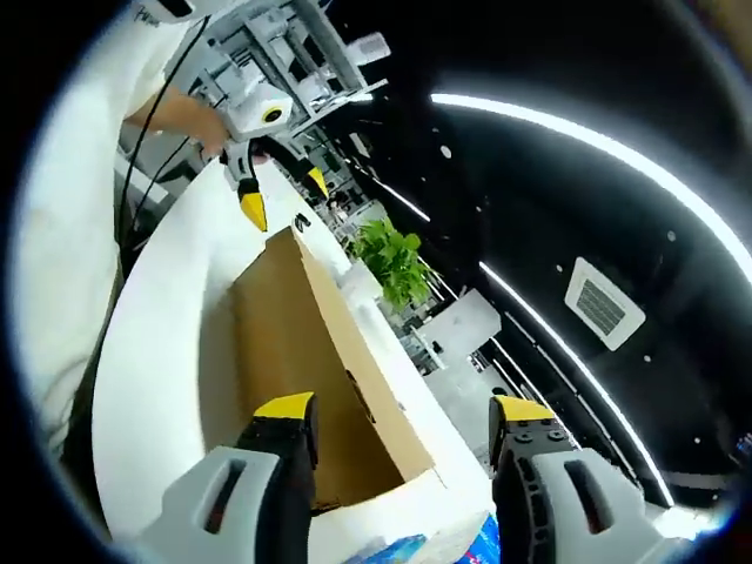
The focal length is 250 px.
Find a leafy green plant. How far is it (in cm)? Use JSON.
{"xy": [388, 252], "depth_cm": 82.0}
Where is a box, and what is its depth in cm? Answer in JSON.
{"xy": [299, 340], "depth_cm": 18.6}
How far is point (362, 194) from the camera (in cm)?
504.5
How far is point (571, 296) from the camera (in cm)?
234.6
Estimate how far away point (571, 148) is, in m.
1.455
